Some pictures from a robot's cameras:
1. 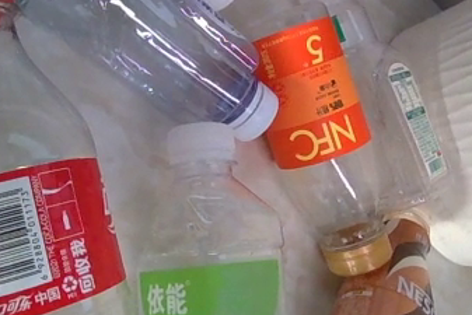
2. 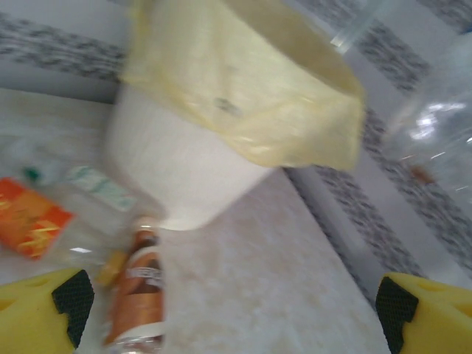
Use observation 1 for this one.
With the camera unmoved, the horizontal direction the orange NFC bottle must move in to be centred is left.
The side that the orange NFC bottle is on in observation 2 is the left.
